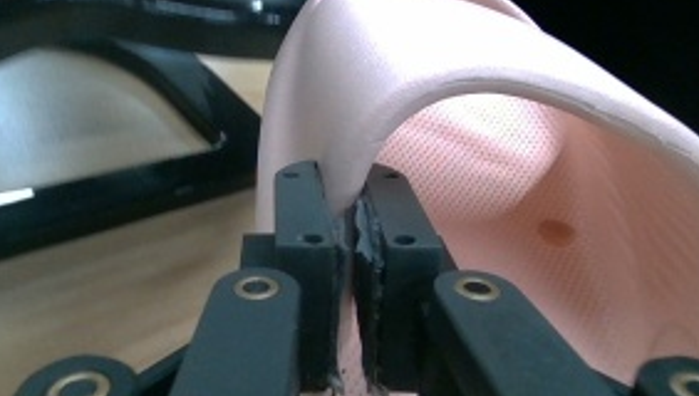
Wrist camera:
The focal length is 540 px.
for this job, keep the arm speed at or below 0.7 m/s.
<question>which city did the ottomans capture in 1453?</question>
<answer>the ottomans captured constantinople in 1453.</answer>
<question>What's the length of the vector from the pink slipper seen at x=541, y=172 to the point at x=350, y=127?</question>
<answer>125 millimetres</answer>
<question>How much distance separates the camera from the point at x=613, y=214?</question>
<answer>182 millimetres</answer>
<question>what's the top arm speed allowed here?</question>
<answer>the arm can go up to 0.7 m/s.</answer>
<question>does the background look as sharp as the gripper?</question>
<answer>no, the background looks softer and blurrier than the gripper.</answer>
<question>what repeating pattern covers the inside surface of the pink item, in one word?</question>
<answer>dots</answer>
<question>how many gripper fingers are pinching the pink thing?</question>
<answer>two fingers</answer>
<question>I want the one farther from the camera, the point at x=670, y=169 or the point at x=177, y=6.</question>
<answer>the point at x=177, y=6</answer>
<question>When you look at this picture and think about how far things are from the camera, which would you say is nearer, the point at x=316, y=246 or the pink slipper seen at x=541, y=172?</question>
<answer>the point at x=316, y=246</answer>
